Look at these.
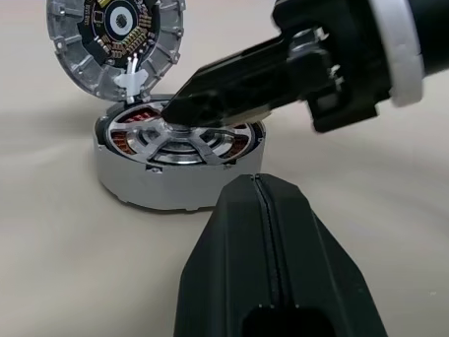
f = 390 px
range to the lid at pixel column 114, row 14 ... 217 millimetres.
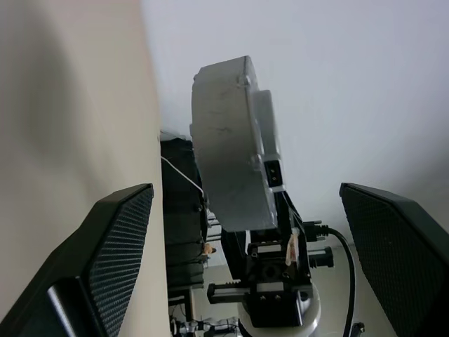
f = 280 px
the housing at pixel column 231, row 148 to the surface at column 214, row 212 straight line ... 28 millimetres.
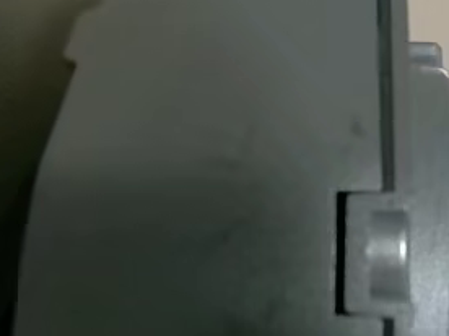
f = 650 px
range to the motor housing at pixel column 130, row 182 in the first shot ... 187 millimetres.
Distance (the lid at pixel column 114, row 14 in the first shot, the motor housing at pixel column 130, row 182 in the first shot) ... 100 millimetres.
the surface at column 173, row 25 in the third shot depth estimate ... 70 millimetres.
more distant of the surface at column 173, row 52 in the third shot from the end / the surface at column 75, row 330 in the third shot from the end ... The surface at column 173, row 52 in the third shot from the end.
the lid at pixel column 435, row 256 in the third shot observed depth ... 63 millimetres.
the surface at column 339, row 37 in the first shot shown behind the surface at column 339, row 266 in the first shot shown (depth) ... 75 millimetres.
